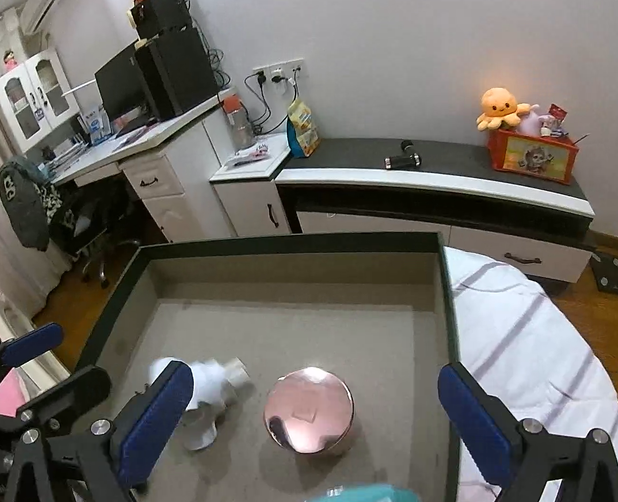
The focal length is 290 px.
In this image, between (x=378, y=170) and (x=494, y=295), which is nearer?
(x=494, y=295)

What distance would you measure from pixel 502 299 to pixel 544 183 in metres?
0.924

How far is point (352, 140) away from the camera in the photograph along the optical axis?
119.7 cm

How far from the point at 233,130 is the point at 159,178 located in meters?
0.415

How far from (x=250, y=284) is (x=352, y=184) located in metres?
0.767

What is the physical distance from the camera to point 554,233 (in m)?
0.747

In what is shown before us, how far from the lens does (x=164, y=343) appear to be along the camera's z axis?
0.790ft

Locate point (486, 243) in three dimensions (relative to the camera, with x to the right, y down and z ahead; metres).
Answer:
(0.622, -0.040, 0.898)

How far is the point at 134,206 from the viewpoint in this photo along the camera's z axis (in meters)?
1.780

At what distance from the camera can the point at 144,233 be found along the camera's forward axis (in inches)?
73.25

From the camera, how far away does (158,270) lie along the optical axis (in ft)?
0.918

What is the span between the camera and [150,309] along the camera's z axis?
0.885 feet

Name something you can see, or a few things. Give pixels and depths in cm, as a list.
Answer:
- fitting [212,384]: 16.8 cm
- pink lid [310,412]: 12.8 cm
- box [291,244]: 23.0 cm
- white striped quilt [519,336]: 17.1 cm

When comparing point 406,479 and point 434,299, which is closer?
point 406,479

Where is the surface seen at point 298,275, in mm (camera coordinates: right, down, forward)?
(-9, 21, 246)

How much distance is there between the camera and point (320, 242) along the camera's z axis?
22.3cm

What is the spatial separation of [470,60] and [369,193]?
677mm

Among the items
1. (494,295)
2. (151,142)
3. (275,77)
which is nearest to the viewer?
(494,295)
